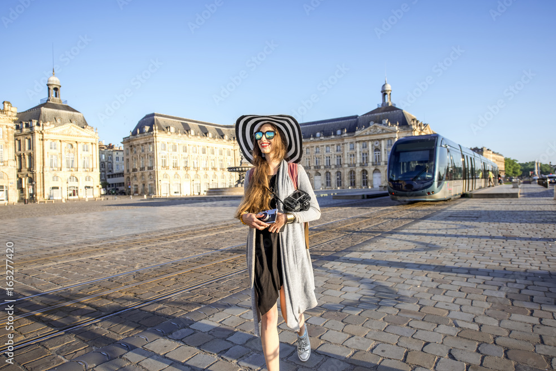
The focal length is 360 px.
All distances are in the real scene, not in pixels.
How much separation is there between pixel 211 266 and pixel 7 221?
48.9 feet

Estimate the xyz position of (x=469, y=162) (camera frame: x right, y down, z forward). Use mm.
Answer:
(13099, -1568, 24354)

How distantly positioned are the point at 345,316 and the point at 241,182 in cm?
4066

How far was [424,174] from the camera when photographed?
1672cm

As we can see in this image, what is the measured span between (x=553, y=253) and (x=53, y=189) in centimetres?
6797

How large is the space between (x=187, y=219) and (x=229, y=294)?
10.5 m

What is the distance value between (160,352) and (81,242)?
7112 millimetres

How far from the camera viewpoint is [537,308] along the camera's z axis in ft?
11.7

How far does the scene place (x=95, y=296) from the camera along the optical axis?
4447mm

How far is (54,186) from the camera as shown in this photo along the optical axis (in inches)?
2346

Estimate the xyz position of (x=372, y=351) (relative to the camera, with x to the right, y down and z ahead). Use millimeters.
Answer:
(745, 1309, 2821)

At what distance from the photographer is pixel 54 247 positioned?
808 cm

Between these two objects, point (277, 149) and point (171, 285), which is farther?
point (171, 285)

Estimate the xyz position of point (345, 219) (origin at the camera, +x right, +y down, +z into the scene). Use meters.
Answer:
(2.31, 1.18, 12.25)

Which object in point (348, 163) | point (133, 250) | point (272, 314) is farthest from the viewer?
point (348, 163)

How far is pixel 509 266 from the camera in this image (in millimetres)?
5214

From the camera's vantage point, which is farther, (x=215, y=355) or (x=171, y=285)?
(x=171, y=285)

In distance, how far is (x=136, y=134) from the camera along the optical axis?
241 ft

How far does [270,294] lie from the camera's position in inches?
93.1

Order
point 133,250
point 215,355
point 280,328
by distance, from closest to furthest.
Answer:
point 215,355
point 280,328
point 133,250

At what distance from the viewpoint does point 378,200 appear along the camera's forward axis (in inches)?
987

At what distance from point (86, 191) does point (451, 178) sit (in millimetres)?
62388

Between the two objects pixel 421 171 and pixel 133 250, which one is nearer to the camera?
pixel 133 250
